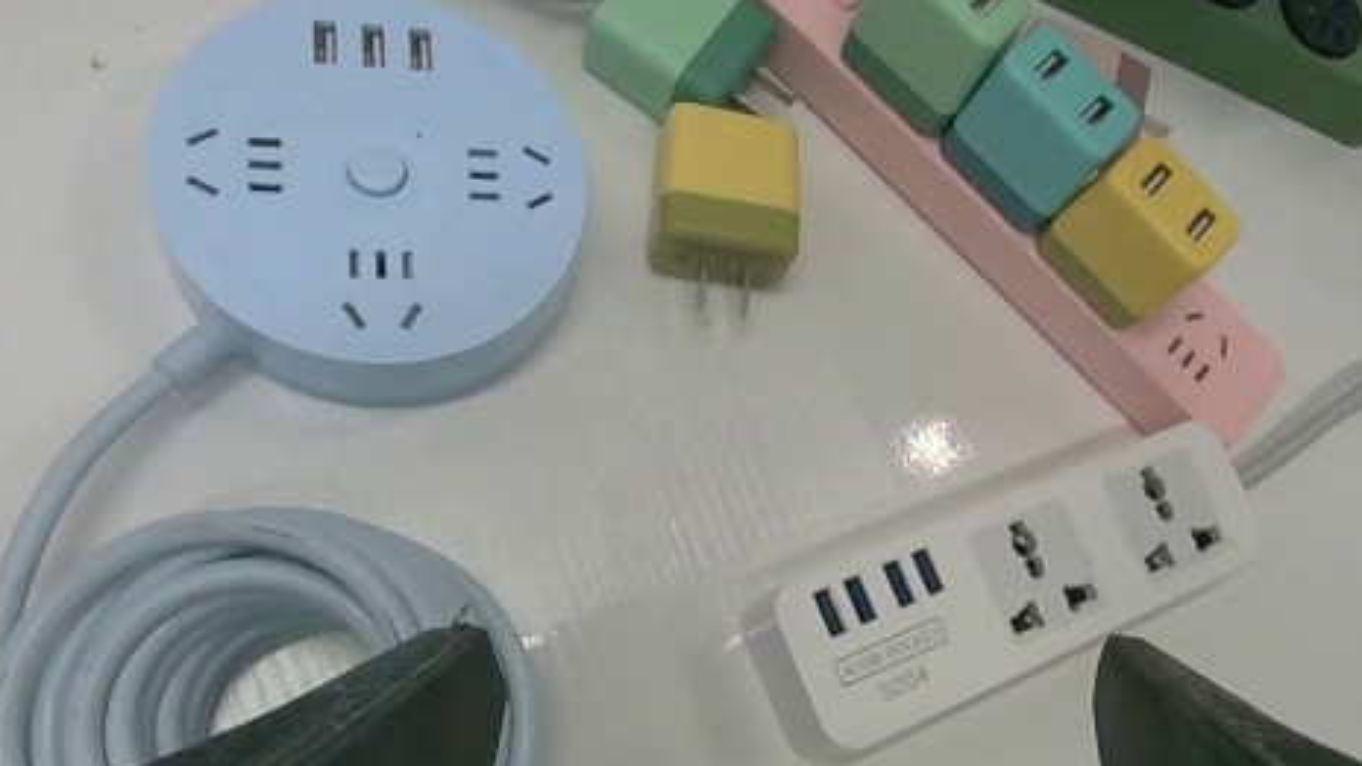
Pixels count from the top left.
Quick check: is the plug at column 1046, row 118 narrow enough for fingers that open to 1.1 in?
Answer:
No
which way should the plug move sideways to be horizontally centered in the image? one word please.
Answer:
Left
